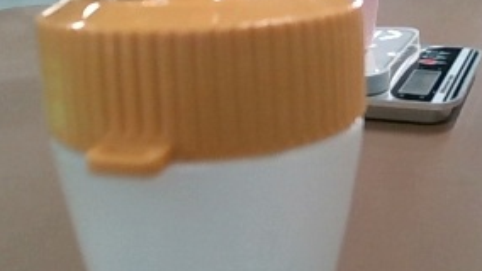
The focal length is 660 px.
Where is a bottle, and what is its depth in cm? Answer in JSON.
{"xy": [206, 100], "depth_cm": 8.4}
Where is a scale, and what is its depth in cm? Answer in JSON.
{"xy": [416, 83], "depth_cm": 48.5}
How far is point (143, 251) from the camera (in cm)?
9.4
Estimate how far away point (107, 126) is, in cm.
8.6
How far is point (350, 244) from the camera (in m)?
0.326
